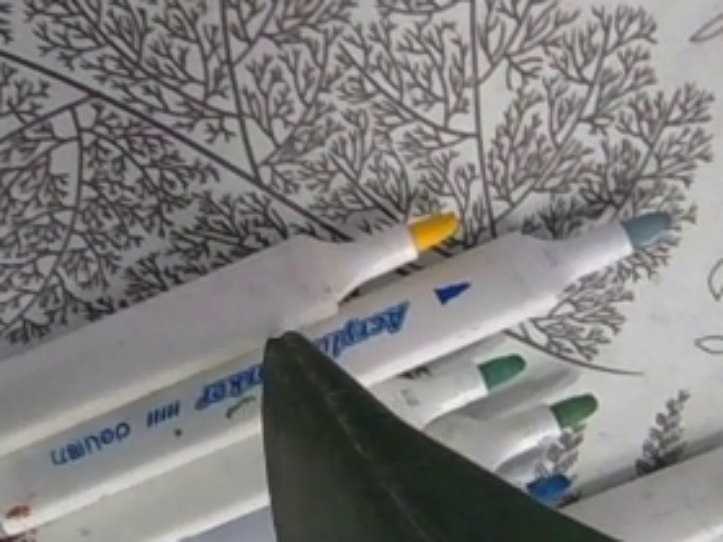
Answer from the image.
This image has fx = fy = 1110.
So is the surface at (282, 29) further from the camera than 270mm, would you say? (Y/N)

N

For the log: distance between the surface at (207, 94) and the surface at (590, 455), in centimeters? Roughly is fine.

Estimated: 9cm.

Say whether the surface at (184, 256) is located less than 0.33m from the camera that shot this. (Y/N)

Y

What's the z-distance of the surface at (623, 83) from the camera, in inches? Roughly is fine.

About 7in from the camera.

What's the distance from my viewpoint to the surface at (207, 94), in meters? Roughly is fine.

Roughly 0.15m.

